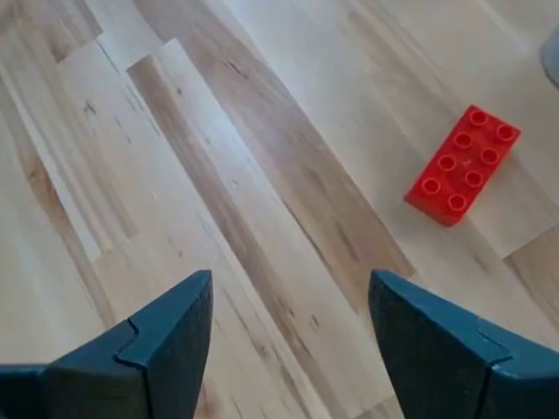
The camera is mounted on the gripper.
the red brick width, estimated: 3.2 cm
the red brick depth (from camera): 22.1 cm
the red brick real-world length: 6.8 cm
